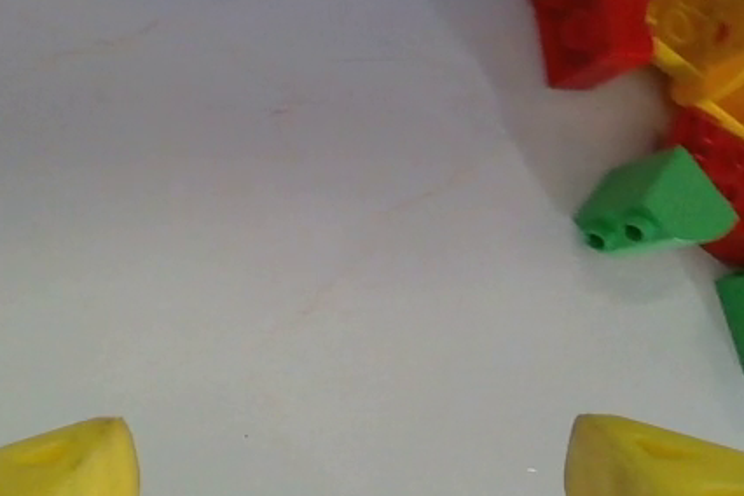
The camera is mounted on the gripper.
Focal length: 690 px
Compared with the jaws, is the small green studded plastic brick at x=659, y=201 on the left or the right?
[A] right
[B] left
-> A
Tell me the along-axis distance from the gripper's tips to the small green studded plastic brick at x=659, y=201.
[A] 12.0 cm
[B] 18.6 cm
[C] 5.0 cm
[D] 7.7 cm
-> A
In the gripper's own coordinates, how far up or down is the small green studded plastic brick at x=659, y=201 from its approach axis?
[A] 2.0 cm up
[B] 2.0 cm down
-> B
